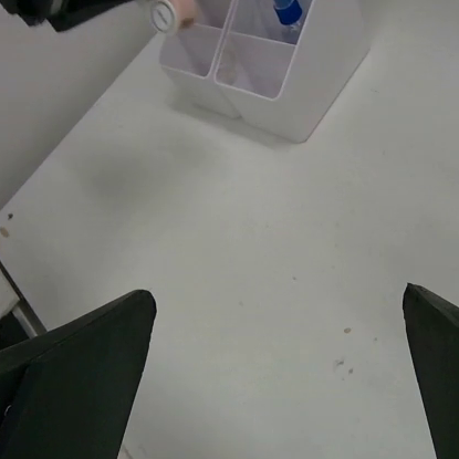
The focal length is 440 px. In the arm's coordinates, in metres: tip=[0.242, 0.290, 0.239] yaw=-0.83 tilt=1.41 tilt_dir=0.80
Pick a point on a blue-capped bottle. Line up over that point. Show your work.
Blue-capped bottle: at (287, 7)
Spot straight below the gripper: (395, 402)
Error right in the picture: about -0.031 m
Error up in the picture: about 0.320 m
Picture right, in the arm's axes = (cos(yaw), sin(yaw)) = (cos(-0.83), sin(-0.83)) = (0.675, -0.738)
Picture up, in the arm's axes = (-sin(yaw), cos(yaw)) = (0.738, 0.675)
Move = error right * picture right + error up * picture up = -0.031 * (0.675, -0.738) + 0.320 * (0.738, 0.675) = (0.215, 0.239) m
Goal = tip + move = (0.242, 0.290) + (0.215, 0.239) = (0.457, 0.529) m
Distance to move = sqrt(0.215^2 + 0.239^2) = 0.321 m
Lined up already (within 0.02 m)? 0.321 >= 0.02, so no
